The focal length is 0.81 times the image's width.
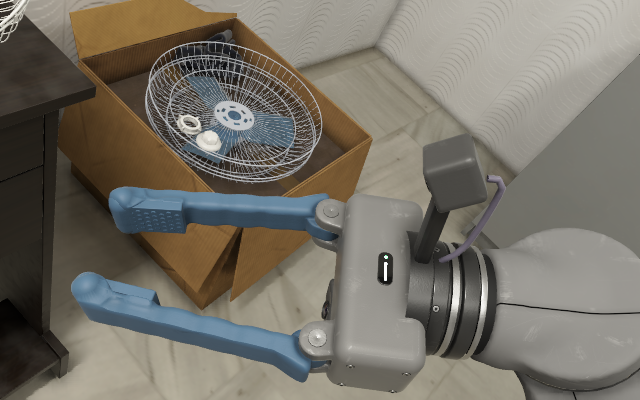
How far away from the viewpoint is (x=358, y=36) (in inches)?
89.40

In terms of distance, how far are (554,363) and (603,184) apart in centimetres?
139.6

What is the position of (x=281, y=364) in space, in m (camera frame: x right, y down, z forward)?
(-0.019, 0.081, 0.259)

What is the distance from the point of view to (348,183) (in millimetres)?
1410

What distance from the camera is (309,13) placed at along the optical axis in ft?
6.091

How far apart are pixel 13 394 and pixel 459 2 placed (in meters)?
1.986

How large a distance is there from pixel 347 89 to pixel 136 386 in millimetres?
1426

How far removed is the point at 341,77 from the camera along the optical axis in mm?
2192

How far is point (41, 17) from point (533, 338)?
1.201 m

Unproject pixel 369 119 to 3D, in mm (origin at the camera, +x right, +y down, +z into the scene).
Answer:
(197, -320, 2083)

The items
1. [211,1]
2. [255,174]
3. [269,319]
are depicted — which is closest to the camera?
[255,174]

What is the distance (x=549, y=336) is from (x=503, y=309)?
26 mm

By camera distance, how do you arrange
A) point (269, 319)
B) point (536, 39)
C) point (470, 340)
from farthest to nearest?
point (536, 39) → point (269, 319) → point (470, 340)

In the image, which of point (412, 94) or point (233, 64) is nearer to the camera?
point (233, 64)

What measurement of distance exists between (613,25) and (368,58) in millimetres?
975

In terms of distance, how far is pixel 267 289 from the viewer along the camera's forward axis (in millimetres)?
1413

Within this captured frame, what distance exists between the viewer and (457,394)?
144.1 cm

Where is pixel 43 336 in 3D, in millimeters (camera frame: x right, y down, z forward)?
(-538, 266, 1020)

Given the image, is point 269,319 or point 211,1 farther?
point 211,1

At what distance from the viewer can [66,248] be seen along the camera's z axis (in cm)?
126.6

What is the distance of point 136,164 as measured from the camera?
3.727 feet

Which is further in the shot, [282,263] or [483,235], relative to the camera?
[483,235]

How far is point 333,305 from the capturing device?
0.942 feet
